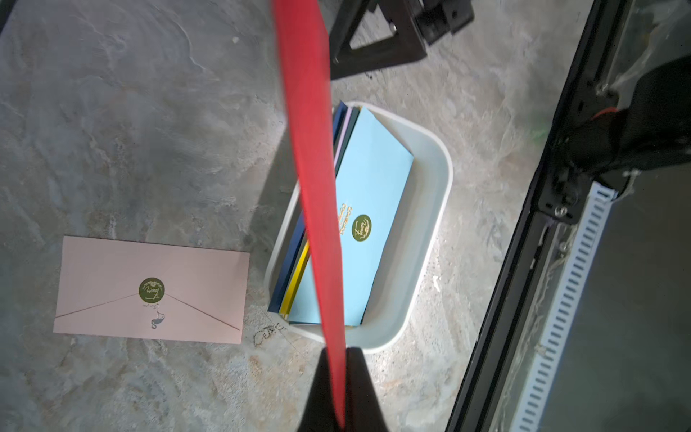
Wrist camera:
Measured from the camera, the table at (150, 111) is 308 mm away.
Going straight from the storage box at (429, 224) to the spot at (101, 200) covers 402 mm.
The storage box at (429, 224) has a depth from the camera of 280 mm.
As for the spot at (560, 241) and the spot at (109, 219), the farther away is the spot at (560, 241).
Checking the spot at (384, 54) against the spot at (491, 253), the one with less depth is the spot at (384, 54).
The depth of the spot at (386, 302) is 306 mm.
